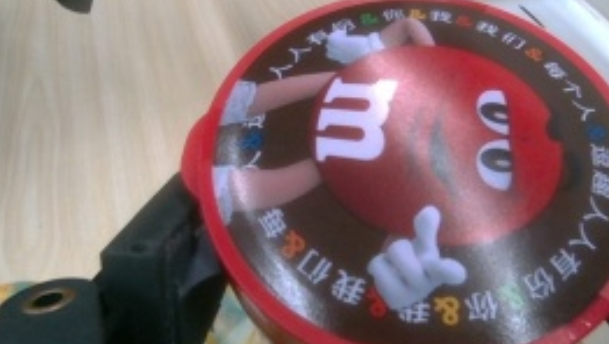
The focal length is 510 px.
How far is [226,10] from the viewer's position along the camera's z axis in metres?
0.455

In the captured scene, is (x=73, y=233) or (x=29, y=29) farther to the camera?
(x=29, y=29)

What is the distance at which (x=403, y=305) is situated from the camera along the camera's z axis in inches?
2.46

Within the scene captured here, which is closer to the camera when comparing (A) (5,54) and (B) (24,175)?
(B) (24,175)

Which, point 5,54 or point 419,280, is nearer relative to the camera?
point 419,280

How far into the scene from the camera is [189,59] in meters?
0.412

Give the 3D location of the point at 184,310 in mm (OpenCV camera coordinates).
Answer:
(-17, 19, 73)

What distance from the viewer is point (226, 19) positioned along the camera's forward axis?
44.7cm

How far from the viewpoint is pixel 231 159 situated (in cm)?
7.6

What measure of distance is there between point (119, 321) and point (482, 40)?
0.071 metres

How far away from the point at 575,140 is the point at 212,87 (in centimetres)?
34.0

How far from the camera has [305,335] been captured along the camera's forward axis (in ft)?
0.202

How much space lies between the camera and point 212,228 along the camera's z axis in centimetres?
7.1

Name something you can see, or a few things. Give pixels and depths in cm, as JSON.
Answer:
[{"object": "red lid", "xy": [419, 182], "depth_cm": 7.2}]

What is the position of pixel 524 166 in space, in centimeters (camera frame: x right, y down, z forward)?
(3.3, -0.1, 7.3)

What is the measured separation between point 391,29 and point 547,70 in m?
0.028

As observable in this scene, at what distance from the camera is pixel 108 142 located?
13.95 inches

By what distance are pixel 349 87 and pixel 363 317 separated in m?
0.038
